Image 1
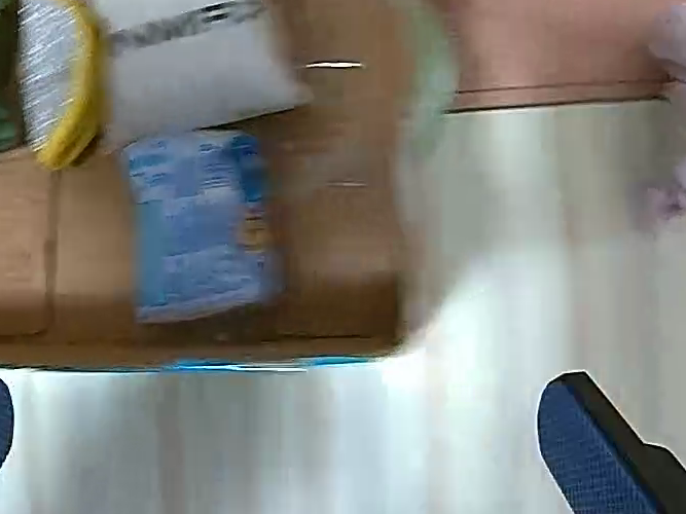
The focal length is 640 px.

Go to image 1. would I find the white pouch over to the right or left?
Left
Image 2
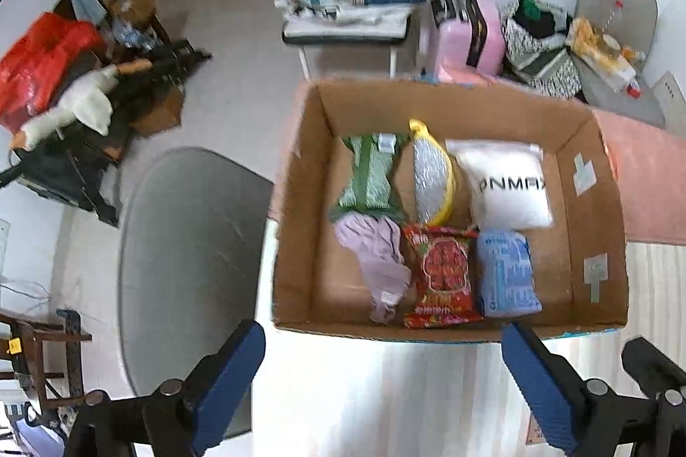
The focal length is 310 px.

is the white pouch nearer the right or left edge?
Right
